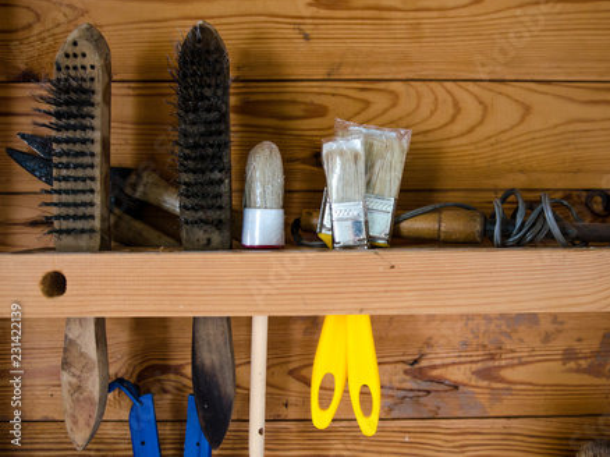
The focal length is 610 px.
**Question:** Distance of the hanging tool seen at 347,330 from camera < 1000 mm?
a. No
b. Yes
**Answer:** b. Yes

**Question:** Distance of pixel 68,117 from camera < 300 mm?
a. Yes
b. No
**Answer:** b. No

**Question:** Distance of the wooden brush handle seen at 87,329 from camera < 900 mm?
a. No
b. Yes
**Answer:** b. Yes

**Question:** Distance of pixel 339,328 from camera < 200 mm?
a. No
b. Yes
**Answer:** a. No

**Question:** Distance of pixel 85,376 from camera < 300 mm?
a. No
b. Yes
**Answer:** a. No

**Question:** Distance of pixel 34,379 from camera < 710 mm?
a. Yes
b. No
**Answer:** a. Yes

